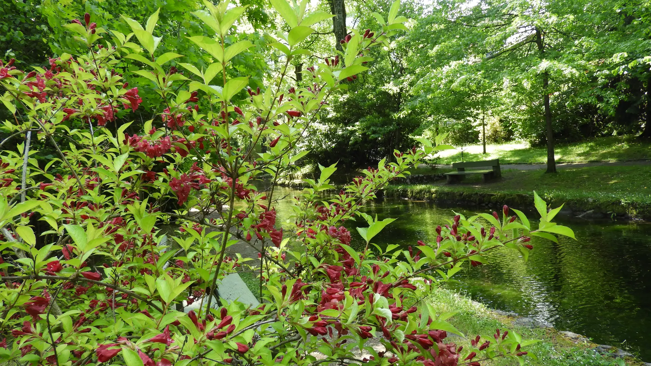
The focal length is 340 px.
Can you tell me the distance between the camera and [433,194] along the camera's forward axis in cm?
1262

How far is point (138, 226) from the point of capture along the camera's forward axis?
55.6 inches

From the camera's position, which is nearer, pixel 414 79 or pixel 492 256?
pixel 492 256

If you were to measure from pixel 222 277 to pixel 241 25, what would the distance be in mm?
11246

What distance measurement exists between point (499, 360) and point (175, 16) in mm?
4801

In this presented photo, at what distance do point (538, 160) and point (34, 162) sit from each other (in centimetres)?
1796

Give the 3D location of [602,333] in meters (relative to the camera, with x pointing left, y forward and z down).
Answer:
(-3.21, 3.98, 1.75)

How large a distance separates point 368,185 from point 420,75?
42.3ft

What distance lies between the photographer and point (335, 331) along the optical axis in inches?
112

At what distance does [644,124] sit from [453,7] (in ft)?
35.7

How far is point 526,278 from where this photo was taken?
5656 mm

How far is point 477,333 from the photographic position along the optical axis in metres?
3.41

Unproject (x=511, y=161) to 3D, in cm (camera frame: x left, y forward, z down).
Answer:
(-922, 1700, -107)

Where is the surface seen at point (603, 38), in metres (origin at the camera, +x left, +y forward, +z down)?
(-7.14, 8.80, -3.70)

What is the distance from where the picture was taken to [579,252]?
6500 millimetres

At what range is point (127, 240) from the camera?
1340mm

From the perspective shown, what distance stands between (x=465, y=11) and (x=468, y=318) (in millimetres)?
12395

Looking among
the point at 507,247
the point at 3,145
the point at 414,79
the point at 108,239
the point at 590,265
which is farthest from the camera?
the point at 414,79

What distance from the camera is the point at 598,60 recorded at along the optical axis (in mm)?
9453

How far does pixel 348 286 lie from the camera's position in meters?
1.43

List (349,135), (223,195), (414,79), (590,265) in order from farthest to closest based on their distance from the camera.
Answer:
(349,135) → (414,79) → (590,265) → (223,195)

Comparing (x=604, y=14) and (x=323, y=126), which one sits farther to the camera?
(x=323, y=126)

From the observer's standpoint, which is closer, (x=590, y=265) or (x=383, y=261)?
(x=383, y=261)
